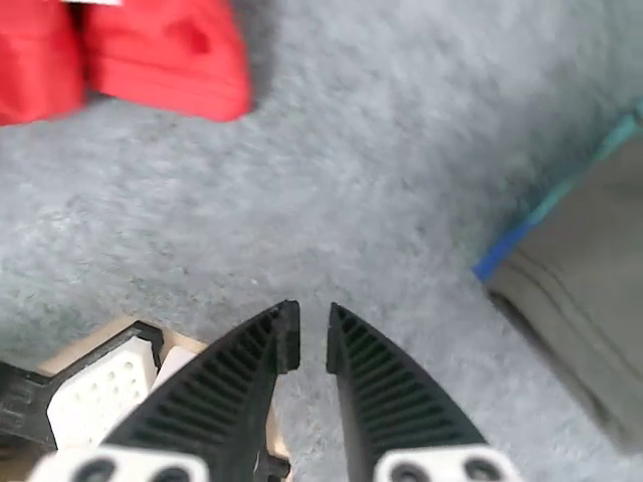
how about the red shirt at (151, 60), is it farther than 0.1 m from the camera
[A] Yes [B] No
-> [A] Yes
I need the actual distance from the surface at (164, 410) to the red shirt at (151, 60), not the on-screen one.
[A] 0.138 m [B] 0.300 m
-> [A] 0.138 m
How far is the surface at (164, 410) from me, looking through this camera?
[A] 0.561 m [B] 0.088 m [C] 0.302 m [D] 0.163 m
-> [B] 0.088 m
How far off is the surface at (122, 27) from whoever took this picture?
[A] 0.091 m [B] 0.165 m
-> [B] 0.165 m
